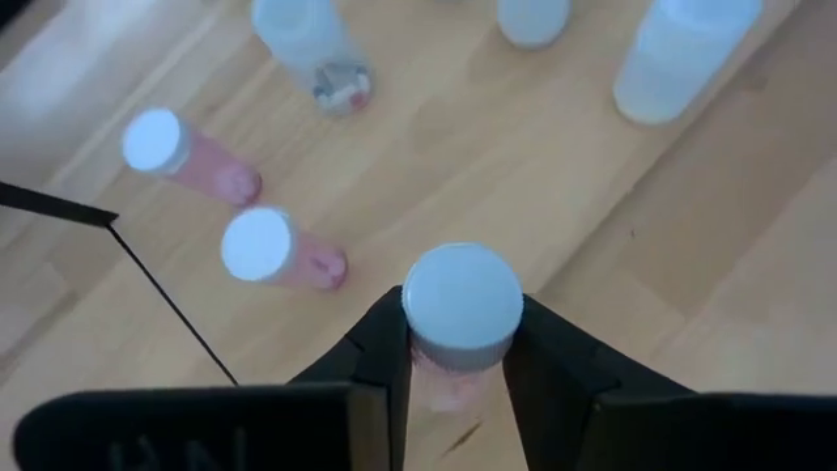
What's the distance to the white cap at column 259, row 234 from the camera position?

15.0 centimeters

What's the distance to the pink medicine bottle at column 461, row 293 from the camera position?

9.2 centimeters

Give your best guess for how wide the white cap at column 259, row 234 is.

2.8 centimeters

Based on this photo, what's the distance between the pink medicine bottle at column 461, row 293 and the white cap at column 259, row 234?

8.8 centimeters

